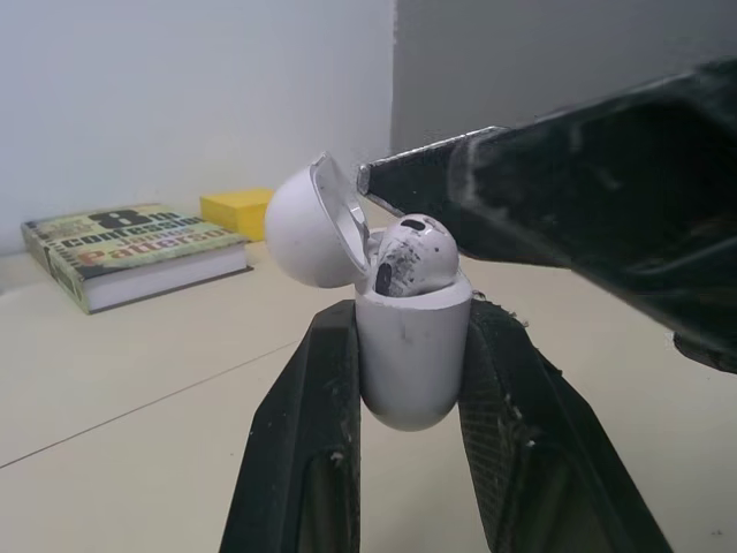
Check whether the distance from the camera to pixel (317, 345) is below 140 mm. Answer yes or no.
yes
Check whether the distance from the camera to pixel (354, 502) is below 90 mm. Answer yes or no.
yes
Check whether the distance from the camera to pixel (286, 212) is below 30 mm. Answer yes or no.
no
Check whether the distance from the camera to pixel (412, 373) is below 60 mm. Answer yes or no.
no
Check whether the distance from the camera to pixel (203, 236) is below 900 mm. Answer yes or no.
yes
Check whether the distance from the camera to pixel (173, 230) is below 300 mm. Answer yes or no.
no
